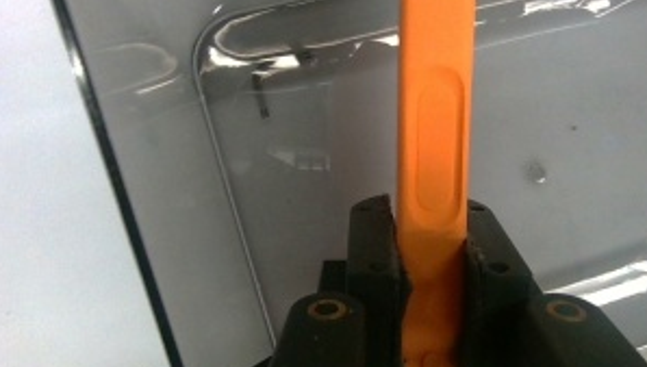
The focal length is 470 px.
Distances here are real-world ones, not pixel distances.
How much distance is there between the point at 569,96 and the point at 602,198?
0.141 feet

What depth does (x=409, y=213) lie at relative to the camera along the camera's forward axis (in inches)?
3.27

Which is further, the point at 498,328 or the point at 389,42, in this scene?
the point at 389,42

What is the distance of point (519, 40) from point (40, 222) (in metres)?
0.183

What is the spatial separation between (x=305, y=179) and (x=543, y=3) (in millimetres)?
114

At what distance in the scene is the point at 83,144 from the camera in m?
0.169

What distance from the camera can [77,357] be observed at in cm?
16.9

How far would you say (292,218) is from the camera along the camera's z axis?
17.2 centimetres

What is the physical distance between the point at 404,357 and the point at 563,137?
5.20 inches

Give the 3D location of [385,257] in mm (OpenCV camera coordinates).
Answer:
(11, 13, 81)

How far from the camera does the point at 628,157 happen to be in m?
0.178

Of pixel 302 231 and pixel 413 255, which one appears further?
pixel 302 231

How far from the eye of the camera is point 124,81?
16.9 centimetres

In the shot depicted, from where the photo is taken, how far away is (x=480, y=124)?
17.5 centimetres

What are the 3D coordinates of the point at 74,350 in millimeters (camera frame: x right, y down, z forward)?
(-85, 58, 169)

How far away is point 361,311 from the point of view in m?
0.071

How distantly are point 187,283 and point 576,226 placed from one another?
5.88 inches

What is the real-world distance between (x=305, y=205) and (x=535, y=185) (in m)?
0.089

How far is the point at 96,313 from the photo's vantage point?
169 mm

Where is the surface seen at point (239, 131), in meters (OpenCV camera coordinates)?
(-0.029, -0.018, 0.171)

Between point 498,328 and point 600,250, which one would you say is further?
point 600,250
